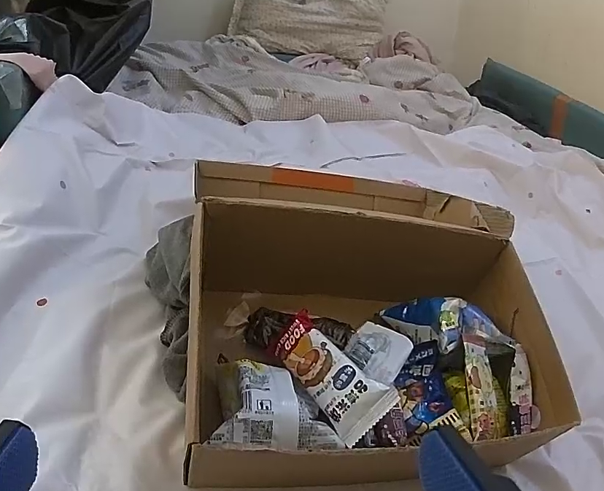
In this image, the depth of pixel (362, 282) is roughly 40.5cm.
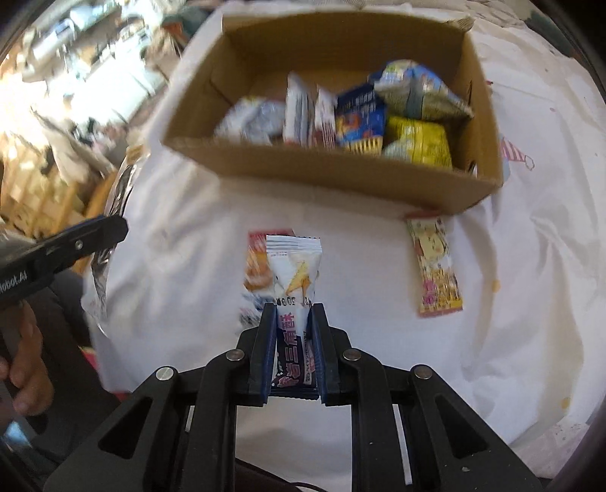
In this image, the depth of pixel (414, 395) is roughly 5.6cm.
